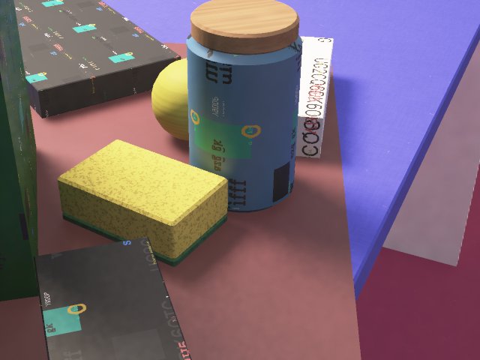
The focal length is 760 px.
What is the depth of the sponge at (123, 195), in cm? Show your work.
Physical size ≈ 11.7 cm
Opposite edges: (64, 174), (216, 228)
Size in pixels = √((216 − 64)² + (228 − 174)²) = 161 px
Distance = focal length × physical size ÷ size in pixels = 760 × 11.7 ÷ 161 = 55.2 cm
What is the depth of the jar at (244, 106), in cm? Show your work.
Physical size ≈ 7.9 cm
Opposite edges: (188, 106), (298, 106)
Size in pixels = 298 − 188 = 110 px
Distance = focal length × physical size ÷ size in pixels = 760 × 7.9 ÷ 110 = 54.6 cm
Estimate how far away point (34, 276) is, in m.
0.48
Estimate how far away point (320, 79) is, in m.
0.68
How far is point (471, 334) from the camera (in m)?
1.38
